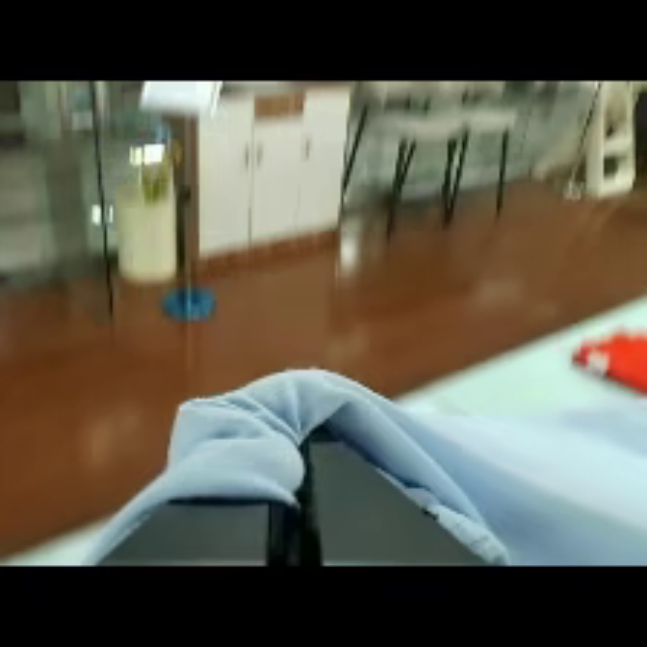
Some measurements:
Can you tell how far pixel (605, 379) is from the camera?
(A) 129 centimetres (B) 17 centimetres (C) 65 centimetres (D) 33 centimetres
(A)
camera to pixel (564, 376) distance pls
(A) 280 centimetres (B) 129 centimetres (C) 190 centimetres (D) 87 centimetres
(B)
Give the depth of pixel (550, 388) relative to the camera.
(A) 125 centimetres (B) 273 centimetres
(A)
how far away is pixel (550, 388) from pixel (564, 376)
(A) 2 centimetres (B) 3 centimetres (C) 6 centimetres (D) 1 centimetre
(C)
